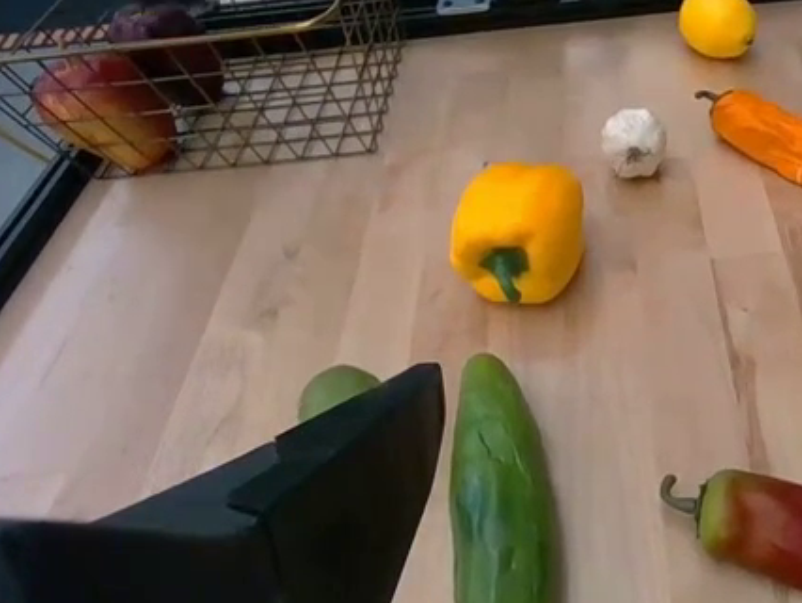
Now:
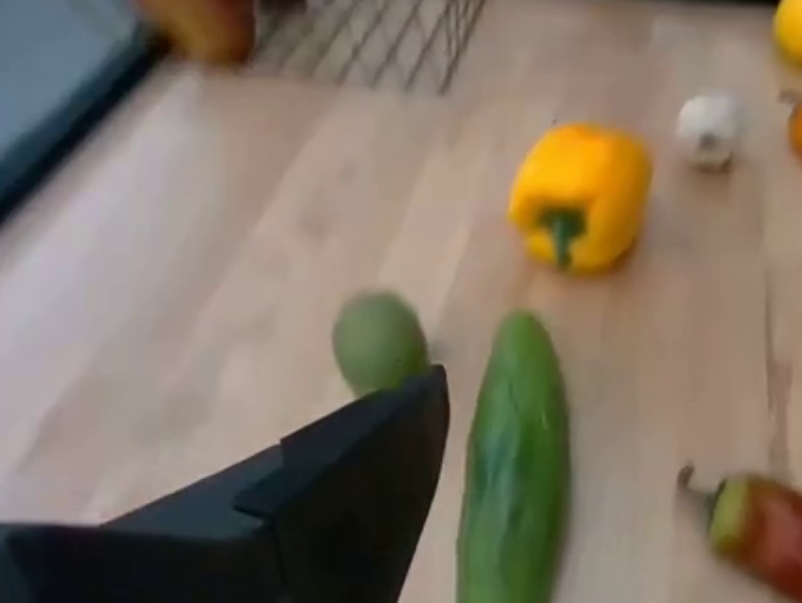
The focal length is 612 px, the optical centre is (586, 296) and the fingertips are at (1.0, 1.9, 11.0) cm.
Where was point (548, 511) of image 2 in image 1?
[538, 549]
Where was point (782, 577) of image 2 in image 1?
[775, 567]
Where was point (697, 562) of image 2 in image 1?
[693, 569]
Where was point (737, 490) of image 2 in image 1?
[718, 490]
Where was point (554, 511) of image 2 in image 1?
[543, 548]
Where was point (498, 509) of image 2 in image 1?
[488, 555]
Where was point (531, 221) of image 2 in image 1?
[475, 265]
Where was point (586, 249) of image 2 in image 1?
[532, 284]
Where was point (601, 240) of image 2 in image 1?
[545, 272]
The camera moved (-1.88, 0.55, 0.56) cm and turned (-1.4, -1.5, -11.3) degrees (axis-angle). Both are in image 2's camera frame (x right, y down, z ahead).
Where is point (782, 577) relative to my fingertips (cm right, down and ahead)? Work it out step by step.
Match in image 1: (775, 567)
Lens distortion: small
Without the rotation = (775, 567) rotated by (1.4, 1.5, 11.3) degrees = (735, 584)
Parallax in x = 735 - 782 = -47 px
Pixels from centre = 735 - 586 = 149 px
Depth = (focal length × move right - pixels from centre × move ahead) / parallax = (612 × (-1.88) - 149 × 0.56) / (-47) = (-1150.56 - 83.44) / (-47) = -1234 / (-47) = 26.3 cm
Right of the camera = (x - centre x) × depth / focal length = (782 - 586) × 26.3 / 612 = 8.4 cm
Down from the camera = (y - centre y) × depth / focal length = (577 - 296) × 26.3 / 612 = 12.1 cm
From the fingertips = (right, down, depth) - fingertips = (8.4, 12.1, 26.3) - (1.0, 1.9, 11.0) = (7.4, 10.2, 15.3) cm
Between the fingers? no
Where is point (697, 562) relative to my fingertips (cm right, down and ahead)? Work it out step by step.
Match in image 1: (693, 569)
Lens distortion: small
Without the rotation = (693, 569) rotated by (1.4, 1.5, 11.3) degrees = (654, 569)
Parallax in x = 654 - 697 = -43 px
Pixels from centre = 654 - 586 = 68 px
Depth = (focal length × move right - pixels from centre × move ahead) / parallax = (612 × (-1.88) - 68 × 0.56) / (-43) = (-1150.56 - 38.08) / (-43) = -1188.64 / (-43) = 27.6 cm
Right of the camera = (x - centre x) × depth / focal length = (697 - 586) × 27.6 / 612 = 5.0 cm
Down from the camera = (y - centre y) × depth / focal length = (562 - 296) × 27.6 / 612 = 12.0 cm
From the fingertips = (right, down, depth) - fingertips = (5.0, 12.0, 27.6) - (1.0, 1.9, 11.0) = (4.0, 10.1, 16.6) cm
Between the fingers? no
